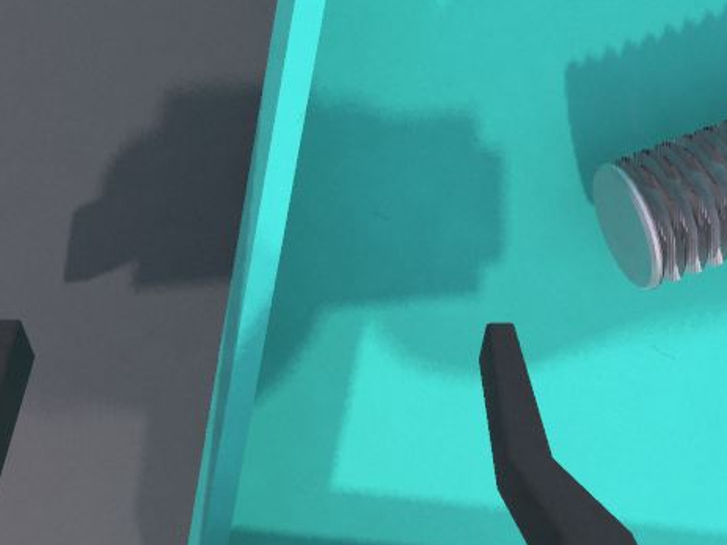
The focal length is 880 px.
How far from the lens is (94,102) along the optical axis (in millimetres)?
132

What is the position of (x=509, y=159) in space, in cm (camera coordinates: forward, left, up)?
(14.0, -2.3, 1.8)

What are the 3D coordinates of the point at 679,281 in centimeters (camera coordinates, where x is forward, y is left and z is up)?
(15.1, -5.3, -0.2)

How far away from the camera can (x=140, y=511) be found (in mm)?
153

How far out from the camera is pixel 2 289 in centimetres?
13.8

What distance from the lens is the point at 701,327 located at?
15.4 cm

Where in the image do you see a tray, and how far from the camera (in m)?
(473, 208), 0.142 m

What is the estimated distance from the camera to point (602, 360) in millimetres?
153

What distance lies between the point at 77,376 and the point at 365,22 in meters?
0.073

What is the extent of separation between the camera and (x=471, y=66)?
0.135 meters

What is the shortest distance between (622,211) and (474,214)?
0.025 meters

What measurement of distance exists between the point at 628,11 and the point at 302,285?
0.065 meters

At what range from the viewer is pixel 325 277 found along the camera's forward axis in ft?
0.465

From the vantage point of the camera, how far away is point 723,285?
152 millimetres
